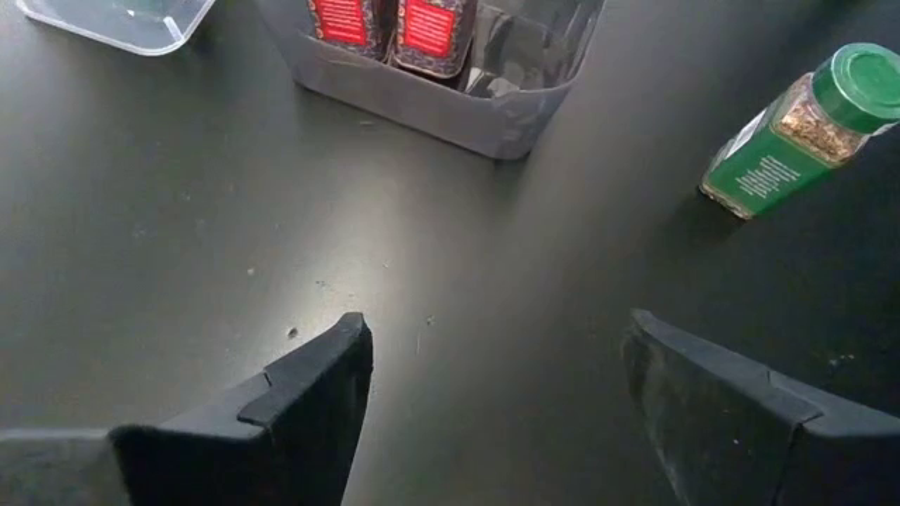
Suppose the green-lidded jar stays put and the gripper edges right from the camera's view. Does the gap between them shrink? Format: JSON
Answer:
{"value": "yes"}
Which of the image's two halves, right or left, should you print if you want the green-lidded jar in the print? Format: JSON
Answer:
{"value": "right"}
